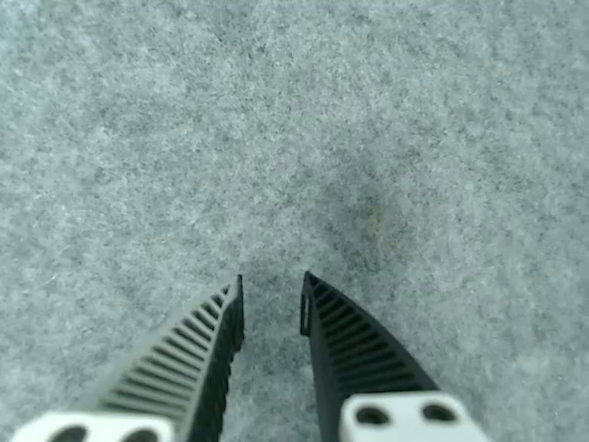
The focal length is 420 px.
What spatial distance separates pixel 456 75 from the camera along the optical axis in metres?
0.163

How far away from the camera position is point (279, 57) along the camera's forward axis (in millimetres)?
150

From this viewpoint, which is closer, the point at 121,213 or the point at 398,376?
the point at 398,376

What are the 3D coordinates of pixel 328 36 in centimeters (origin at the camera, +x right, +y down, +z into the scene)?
(1.6, -6.6, 15.5)

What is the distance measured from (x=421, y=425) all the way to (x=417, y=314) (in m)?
0.090

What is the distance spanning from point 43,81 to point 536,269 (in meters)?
0.188

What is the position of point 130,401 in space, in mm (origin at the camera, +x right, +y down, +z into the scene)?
(-28, 34, 77)

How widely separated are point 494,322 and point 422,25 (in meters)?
0.117

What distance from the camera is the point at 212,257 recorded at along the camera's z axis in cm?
14.0

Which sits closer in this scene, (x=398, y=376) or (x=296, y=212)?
(x=398, y=376)

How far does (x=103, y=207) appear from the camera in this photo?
13.4 cm

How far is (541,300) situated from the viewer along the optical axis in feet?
0.536

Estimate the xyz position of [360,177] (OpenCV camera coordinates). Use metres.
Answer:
(0.028, -0.014, 0.154)

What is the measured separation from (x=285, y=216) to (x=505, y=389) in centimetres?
10.8

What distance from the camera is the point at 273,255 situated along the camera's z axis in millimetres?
145

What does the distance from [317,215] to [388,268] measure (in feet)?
0.110

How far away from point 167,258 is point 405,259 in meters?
0.085

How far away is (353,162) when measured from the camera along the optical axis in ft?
0.505

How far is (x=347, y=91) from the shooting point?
0.509 feet

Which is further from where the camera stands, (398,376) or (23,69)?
(23,69)

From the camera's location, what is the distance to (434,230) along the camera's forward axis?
158 millimetres
